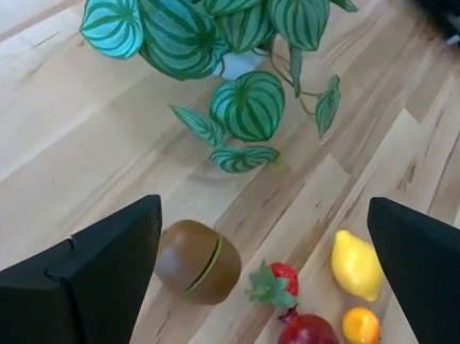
horizontal and vertical fingertip correction for the lemon at 356,265 (cm; use signs: + is right and up) ... [9.7, -13.4]
fingertips to the green leafy plant at 210,26 (cm) ... 16.6
the strawberry at 275,283 left or right of hand ... right
fingers to the strawberry at 275,283 forward along the tool axis (cm) ... 12.2
the lemon at 356,265 along-axis distance ahead of gripper (cm) ... 15.0
